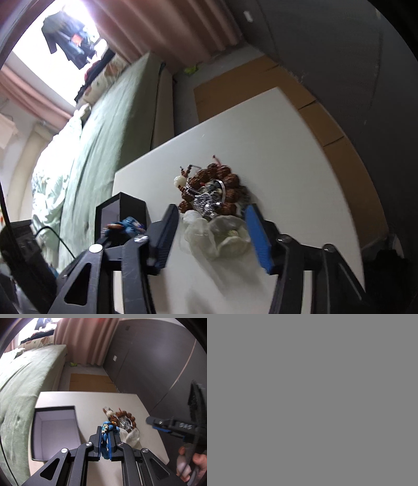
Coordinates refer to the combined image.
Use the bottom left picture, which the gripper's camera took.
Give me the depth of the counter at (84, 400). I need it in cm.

around 26.3 centimetres

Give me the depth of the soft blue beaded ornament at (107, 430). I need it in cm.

around 10.5 centimetres

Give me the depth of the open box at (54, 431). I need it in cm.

around 16.5 centimetres

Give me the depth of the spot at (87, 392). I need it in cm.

around 29.2 centimetres

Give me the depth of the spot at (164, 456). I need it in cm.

around 19.4 centimetres

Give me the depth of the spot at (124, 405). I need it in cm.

around 30.4 centimetres

